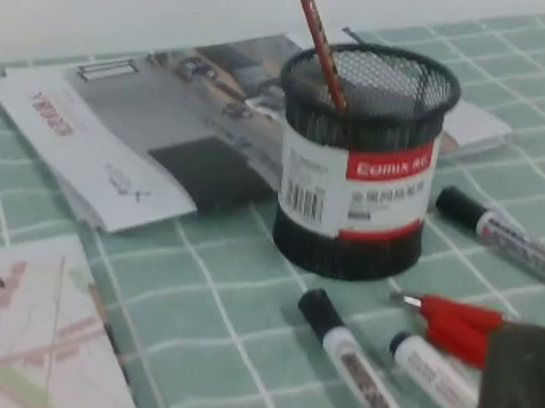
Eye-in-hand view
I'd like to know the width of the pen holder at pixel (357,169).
around 8.0cm
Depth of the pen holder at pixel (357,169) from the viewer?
around 50.1cm
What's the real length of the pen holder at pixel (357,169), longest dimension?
around 13.1cm
